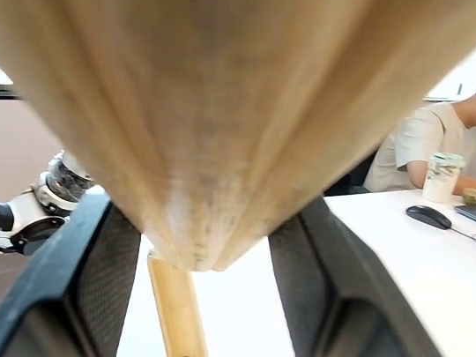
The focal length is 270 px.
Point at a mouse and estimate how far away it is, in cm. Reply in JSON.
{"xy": [430, 215], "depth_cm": 67.5}
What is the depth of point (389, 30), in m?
0.037
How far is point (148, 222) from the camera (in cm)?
7.4
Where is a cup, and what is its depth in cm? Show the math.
Location: (439, 176)
Edge pixels: (438, 202), (448, 152)
Span in the image = sqrt((448 - 438)^2 + (202 - 152)^2) = 51 px
Real span ≈ 15.0 cm
Depth = focal length * real span / span in the image = 270 * 15.0 / 51 = 79.4 cm
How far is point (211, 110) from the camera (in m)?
0.042
